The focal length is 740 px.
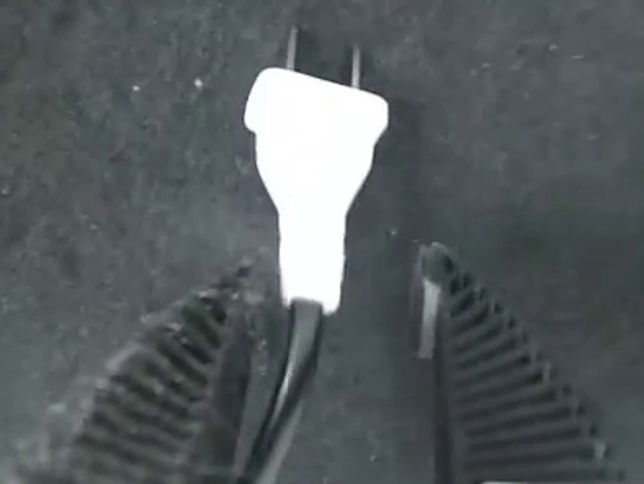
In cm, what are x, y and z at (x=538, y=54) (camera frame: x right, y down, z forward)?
(4.2, -3.6, 14.1)

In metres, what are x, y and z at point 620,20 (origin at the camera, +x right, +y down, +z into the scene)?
(0.057, -0.042, 0.139)

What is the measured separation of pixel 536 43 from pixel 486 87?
0.49 inches

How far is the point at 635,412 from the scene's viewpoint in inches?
6.74

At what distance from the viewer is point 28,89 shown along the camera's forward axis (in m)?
0.140

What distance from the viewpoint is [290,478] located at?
6.86 inches

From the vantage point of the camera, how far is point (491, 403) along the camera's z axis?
0.098m

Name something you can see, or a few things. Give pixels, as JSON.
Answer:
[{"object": "white plug", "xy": [313, 151]}]

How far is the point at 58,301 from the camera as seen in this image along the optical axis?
156mm

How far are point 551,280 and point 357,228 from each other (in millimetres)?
43

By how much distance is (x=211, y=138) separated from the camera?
0.145 m

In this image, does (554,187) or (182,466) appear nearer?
(182,466)

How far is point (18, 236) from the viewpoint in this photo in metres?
0.151

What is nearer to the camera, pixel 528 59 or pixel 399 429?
pixel 528 59

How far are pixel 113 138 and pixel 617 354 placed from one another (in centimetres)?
11.7

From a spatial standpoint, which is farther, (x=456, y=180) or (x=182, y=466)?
(x=456, y=180)

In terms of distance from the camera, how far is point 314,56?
13.9 centimetres

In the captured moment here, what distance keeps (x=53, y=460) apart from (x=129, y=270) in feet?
0.238
